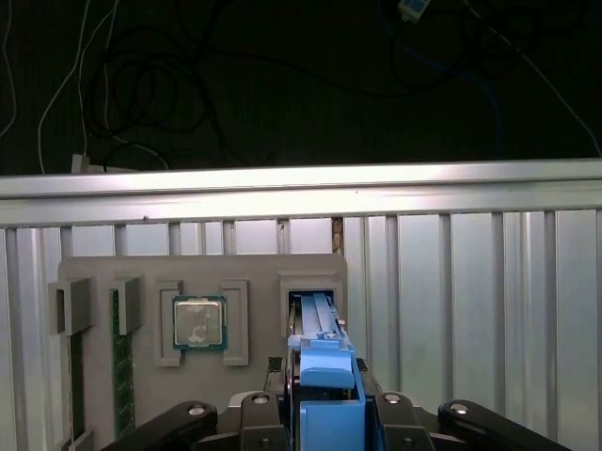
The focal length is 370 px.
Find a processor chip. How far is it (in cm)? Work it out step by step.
Pixel: (199, 324)
Edge pixels: (199, 297), (199, 349)
Apparent size = 349 − 297 = 52 px
Real size ≈ 3.5 cm
Depth = focal length × real size / apparent size = 370 × 3.5 / 52 = 24.9 cm
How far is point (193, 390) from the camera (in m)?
0.263
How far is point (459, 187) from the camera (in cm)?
27.2
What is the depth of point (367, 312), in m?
0.272
